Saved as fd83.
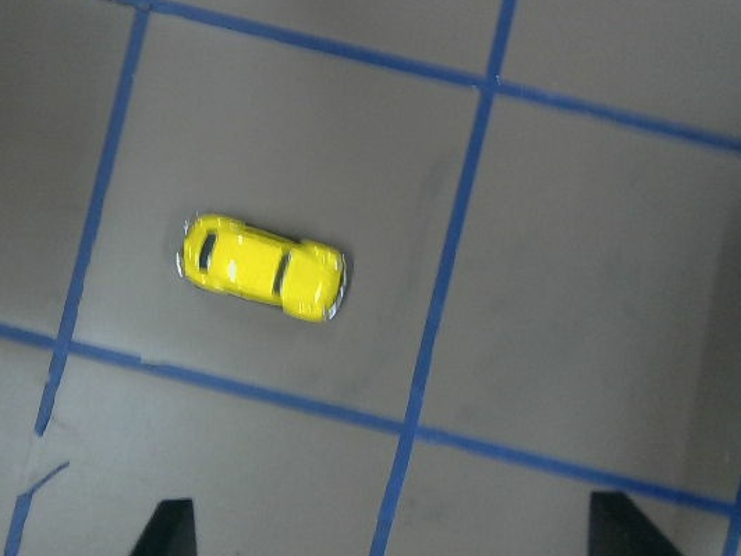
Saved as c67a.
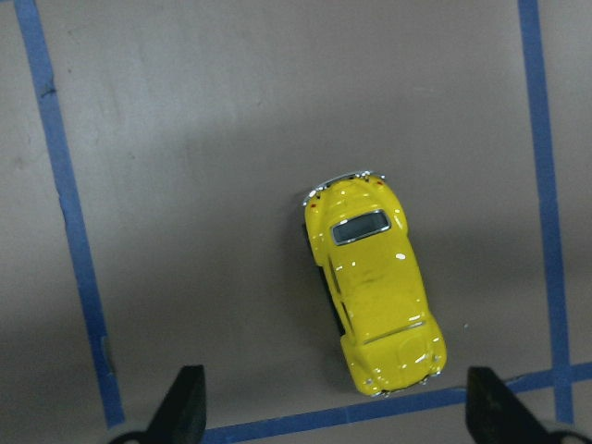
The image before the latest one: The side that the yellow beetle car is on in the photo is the left.
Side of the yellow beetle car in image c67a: right.
